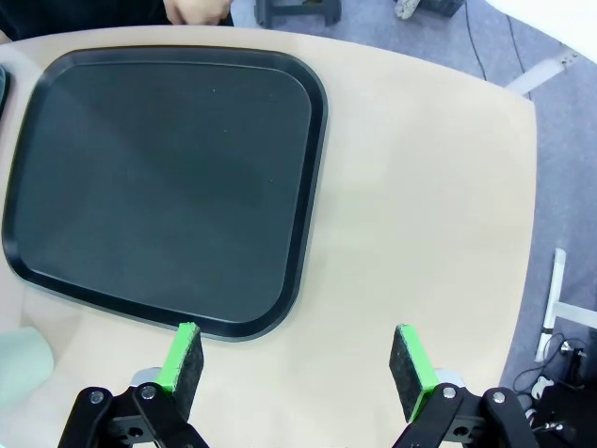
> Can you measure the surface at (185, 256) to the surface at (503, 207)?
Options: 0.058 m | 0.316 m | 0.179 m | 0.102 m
0.316 m
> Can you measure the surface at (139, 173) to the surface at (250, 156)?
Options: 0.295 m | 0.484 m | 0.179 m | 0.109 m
0.109 m
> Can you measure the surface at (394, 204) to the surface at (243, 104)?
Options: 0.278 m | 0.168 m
0.168 m
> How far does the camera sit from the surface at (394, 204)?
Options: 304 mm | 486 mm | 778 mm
304 mm
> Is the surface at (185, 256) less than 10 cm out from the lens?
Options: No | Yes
No
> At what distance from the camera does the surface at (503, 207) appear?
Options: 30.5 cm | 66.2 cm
30.5 cm
